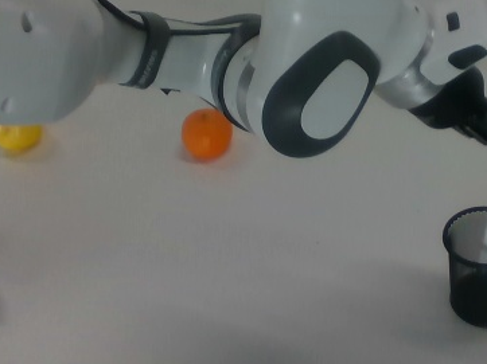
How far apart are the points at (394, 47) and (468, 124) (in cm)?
14.8
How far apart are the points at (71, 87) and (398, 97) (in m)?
0.296
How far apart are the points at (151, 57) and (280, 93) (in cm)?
12.6
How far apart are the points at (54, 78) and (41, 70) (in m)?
0.011
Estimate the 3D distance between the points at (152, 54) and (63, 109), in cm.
14.6
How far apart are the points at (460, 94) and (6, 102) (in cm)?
39.8
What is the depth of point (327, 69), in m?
0.638
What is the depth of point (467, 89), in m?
0.744
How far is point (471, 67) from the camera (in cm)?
75.4
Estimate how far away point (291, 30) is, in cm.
64.1
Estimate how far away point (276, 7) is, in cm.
64.3
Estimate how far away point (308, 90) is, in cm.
63.6
